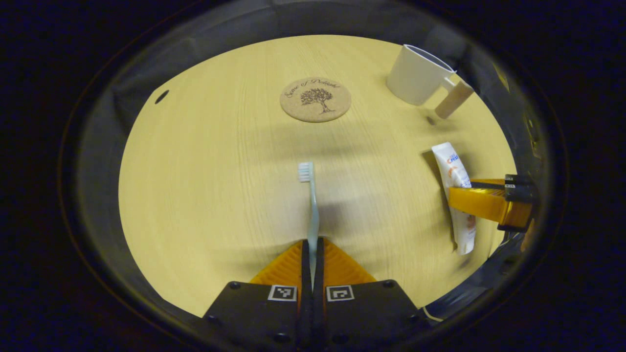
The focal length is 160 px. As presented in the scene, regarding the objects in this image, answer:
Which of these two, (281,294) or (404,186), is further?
(404,186)

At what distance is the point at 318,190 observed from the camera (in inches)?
6.32

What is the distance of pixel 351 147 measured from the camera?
17.0 cm

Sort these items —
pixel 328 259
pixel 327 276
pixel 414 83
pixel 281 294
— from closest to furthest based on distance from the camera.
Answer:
pixel 281 294 < pixel 327 276 < pixel 328 259 < pixel 414 83

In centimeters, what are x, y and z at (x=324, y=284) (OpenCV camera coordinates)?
(0.6, 7.1, 7.5)

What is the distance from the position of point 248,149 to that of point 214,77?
24.9 cm

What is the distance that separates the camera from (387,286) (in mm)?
61

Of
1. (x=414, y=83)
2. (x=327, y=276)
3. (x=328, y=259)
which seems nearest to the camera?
(x=327, y=276)

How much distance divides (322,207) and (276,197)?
4.9 cm

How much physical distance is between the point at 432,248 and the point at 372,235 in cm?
10.3

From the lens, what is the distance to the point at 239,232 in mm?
151

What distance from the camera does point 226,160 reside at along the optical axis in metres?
0.167

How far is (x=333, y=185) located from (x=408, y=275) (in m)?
0.170

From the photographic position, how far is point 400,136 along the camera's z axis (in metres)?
0.174

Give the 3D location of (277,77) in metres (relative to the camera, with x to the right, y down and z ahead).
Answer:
(-0.059, -0.190, 0.198)

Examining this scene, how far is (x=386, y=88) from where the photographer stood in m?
0.193

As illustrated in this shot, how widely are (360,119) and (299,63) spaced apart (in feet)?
0.592

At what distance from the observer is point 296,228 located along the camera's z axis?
6.02 inches

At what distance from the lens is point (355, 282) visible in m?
0.074

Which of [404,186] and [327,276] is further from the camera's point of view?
[404,186]

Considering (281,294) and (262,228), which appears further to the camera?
(262,228)

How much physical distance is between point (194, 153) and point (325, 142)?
181 millimetres

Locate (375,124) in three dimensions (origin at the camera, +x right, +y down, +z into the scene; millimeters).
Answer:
(79, -81, 177)
